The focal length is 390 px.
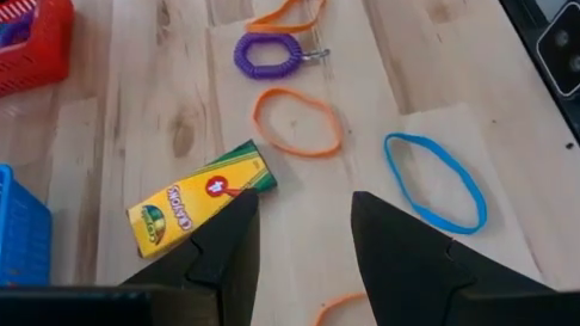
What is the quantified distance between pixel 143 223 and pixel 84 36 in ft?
0.679

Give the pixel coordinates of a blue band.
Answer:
(435,180)

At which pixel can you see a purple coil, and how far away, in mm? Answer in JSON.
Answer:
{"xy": [271, 53], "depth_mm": 301}

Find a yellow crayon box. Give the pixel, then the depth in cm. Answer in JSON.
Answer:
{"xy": [202, 196], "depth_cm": 25.1}

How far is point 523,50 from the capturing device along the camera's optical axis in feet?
0.888

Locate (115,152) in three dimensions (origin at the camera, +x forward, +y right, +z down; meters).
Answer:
(0.289, -0.134, -0.008)

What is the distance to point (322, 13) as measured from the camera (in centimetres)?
31.0

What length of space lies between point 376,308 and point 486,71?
0.765 ft

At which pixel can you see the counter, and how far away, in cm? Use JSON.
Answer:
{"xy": [183, 73], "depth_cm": 30.9}

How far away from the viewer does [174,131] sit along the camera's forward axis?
288 millimetres

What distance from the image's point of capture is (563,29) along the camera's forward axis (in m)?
0.230

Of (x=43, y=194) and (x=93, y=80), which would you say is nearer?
(x=43, y=194)

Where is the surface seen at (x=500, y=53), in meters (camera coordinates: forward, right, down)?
(0.272, 0.146, -0.077)

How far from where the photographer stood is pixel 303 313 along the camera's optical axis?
22.7 centimetres

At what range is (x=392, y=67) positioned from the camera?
281 mm

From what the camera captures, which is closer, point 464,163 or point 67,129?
point 464,163

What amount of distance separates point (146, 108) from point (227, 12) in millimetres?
108

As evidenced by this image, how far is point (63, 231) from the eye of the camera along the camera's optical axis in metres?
0.270

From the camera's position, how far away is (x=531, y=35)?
0.272m

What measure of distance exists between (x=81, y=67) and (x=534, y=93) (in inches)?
13.93

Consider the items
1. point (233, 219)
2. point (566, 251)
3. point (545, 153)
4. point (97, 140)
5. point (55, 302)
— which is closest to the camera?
point (55, 302)
